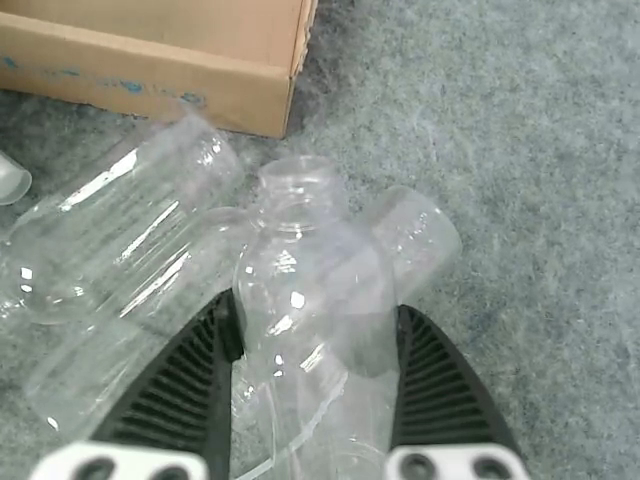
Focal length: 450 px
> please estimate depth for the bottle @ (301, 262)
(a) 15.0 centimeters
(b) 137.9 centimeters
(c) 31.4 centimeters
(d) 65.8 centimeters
a
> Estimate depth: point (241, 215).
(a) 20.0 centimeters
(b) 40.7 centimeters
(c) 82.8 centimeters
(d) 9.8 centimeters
a
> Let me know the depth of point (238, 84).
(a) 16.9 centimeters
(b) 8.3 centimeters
a
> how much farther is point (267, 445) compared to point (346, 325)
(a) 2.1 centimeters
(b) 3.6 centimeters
b
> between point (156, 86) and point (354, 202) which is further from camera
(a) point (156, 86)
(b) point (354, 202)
b
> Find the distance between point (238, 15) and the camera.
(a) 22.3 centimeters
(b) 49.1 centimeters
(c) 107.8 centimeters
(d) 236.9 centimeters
a
